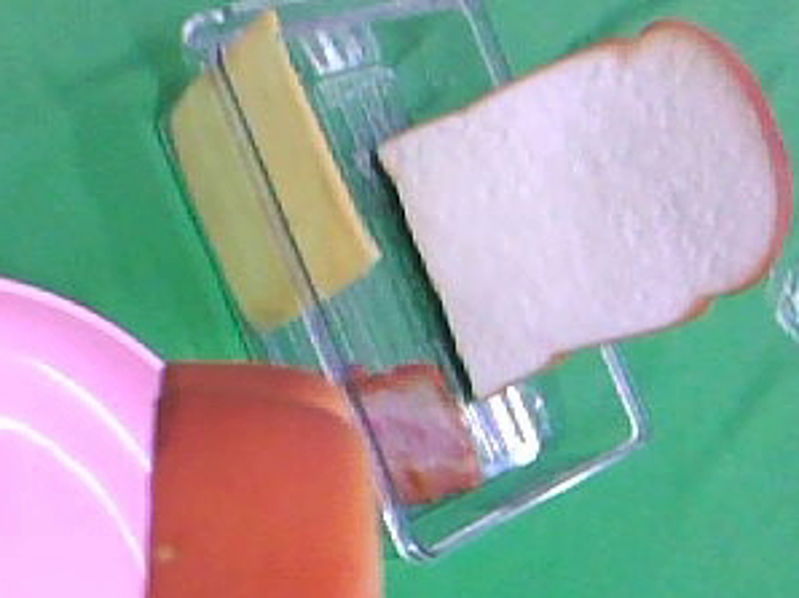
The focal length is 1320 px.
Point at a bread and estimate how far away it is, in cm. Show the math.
Pixel: (607, 194)
Edge pixels: (426, 267), (775, 127)
Apparent span = sqrt((775 - 426)^2 + (267 - 127)^2) = 376 px
Actual span: about 13.1 cm
Depth = focal length * actual span / apparent span = 1320 * 13.1 / 376 = 46.0 cm
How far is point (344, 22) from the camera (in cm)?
52.4
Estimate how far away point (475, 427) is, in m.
0.520
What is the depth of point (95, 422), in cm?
41.3
